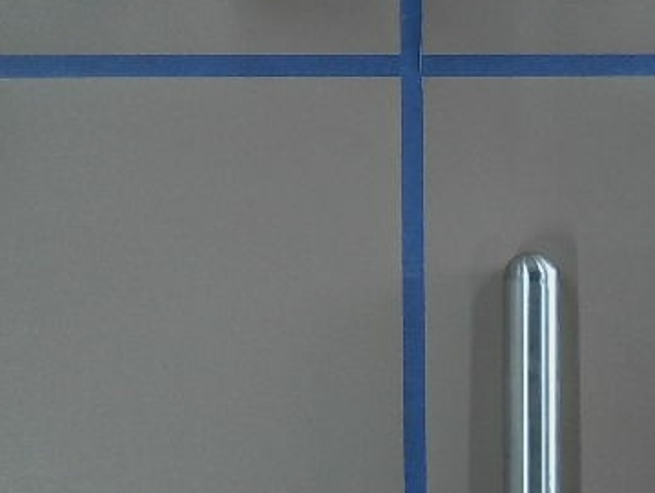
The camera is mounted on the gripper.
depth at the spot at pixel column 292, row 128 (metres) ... 0.379
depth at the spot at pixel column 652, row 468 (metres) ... 0.370
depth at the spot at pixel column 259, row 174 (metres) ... 0.380
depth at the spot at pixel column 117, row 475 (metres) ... 0.384
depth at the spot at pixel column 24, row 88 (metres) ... 0.386
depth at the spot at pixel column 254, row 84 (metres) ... 0.380
